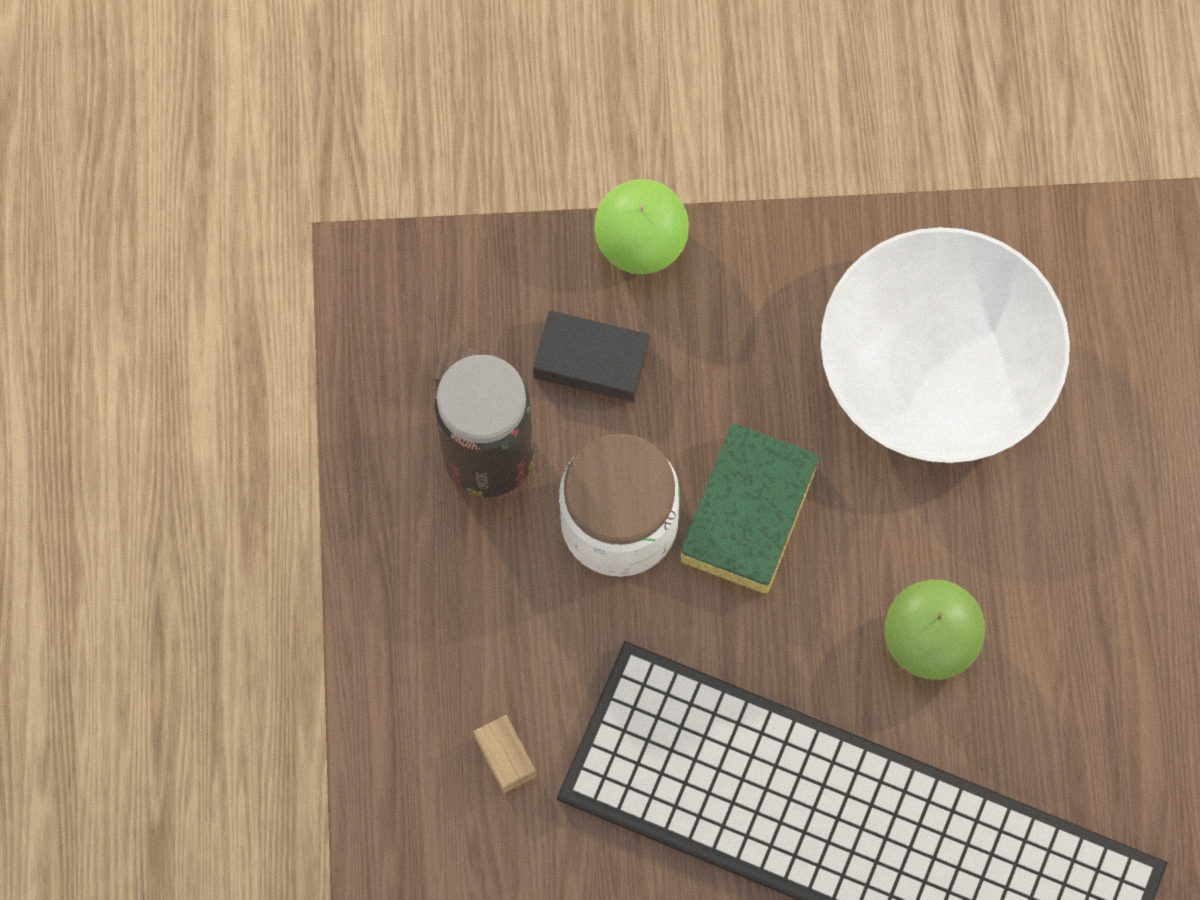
1. If I'm looking through this camera, how far away is the block at pixel x=505, y=753?
About 247cm.
2. Is it more than 600cm from the camera to the jar at pixel x=485, y=425? True or false?
False.
3. camera to the sponge at pixel x=749, y=508 distance pls
About 251cm.
4. In this image, is point x=13, y=507 over 100cm away from the camera? True or false?
True.
5. From this vantage point, how far off is point x=881, y=818?
About 246cm.
6. In this picture, how far from the camera is point x=283, y=753?
About 322cm.
